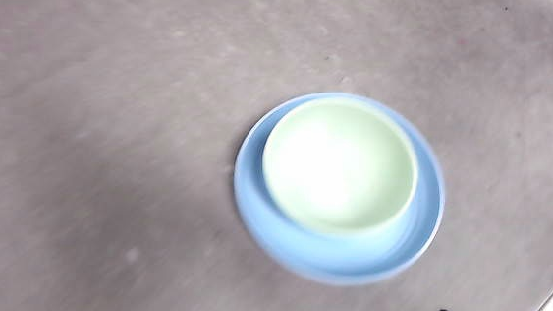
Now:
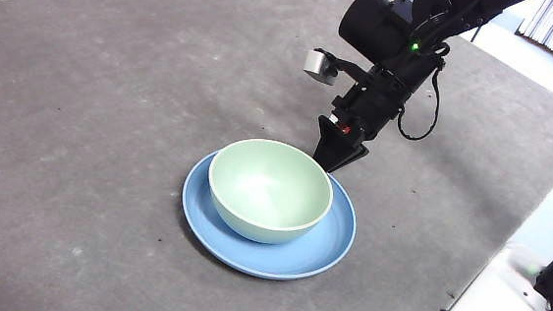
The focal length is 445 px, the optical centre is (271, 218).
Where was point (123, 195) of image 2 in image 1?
[173, 178]
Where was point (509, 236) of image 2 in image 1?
out of view
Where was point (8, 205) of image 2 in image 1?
[53, 203]
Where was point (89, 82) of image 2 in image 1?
[116, 15]
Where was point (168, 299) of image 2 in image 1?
[234, 308]
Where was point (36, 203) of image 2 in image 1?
[82, 197]
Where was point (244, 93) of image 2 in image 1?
[302, 5]
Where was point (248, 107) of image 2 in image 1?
[308, 28]
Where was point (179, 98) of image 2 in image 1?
[223, 26]
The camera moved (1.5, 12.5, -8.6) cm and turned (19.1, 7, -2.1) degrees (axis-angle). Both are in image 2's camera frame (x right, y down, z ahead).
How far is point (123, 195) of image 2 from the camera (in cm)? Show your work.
In image 1: (173, 178)
Lens distortion: small
With the camera's turn undone = (173, 178) rotated by (-19.1, -7, 2.1) degrees = (109, 325)
Disparity in y = 325 - 195 = 130 px
Pixels from centre = 325 - 218 = 107 px
Depth = (focal length · move down - pixels from centre · move ahead) / disparity = (445 · 12.5 - 107 · (-8.6)) / 130 = (5562.5 - (-920.2)) / 130 = 6482.7 / 130 = 49.9 cm
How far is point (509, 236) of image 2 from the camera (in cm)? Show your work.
In image 1: out of view, so can't triangulate
Depth ≈ 59.1 cm
